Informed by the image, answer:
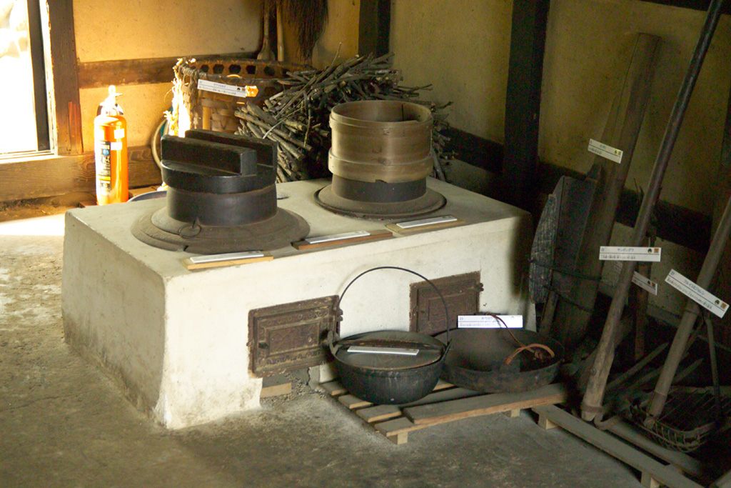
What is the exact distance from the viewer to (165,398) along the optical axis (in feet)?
13.0

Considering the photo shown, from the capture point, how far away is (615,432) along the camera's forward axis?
3.95m

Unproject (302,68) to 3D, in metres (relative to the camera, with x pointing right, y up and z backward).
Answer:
(-0.41, 1.15, -6.25)

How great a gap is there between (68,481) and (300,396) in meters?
1.14

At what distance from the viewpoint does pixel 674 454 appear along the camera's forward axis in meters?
3.75

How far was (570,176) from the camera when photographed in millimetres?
4777

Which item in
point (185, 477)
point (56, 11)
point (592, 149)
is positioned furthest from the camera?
point (56, 11)

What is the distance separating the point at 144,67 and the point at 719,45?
441 centimetres

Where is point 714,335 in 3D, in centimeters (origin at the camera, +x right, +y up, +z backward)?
(149, -39, -406)

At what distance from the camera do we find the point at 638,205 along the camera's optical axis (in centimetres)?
450

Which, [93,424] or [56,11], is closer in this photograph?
[93,424]

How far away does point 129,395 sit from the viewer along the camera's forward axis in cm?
425

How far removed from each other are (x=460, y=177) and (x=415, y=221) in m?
1.26

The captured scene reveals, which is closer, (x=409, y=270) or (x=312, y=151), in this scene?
(x=409, y=270)

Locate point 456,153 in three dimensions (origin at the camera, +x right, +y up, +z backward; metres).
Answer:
(0.53, 0.53, -5.57)

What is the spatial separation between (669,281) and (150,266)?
6.92ft

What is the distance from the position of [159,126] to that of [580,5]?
366 cm

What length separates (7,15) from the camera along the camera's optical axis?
6824 millimetres

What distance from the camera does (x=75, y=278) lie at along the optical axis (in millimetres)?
4602

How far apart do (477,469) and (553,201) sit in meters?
1.35

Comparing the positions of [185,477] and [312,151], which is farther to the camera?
[312,151]

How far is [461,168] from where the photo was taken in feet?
18.7

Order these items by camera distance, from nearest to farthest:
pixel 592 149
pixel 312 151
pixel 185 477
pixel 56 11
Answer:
1. pixel 185 477
2. pixel 592 149
3. pixel 312 151
4. pixel 56 11
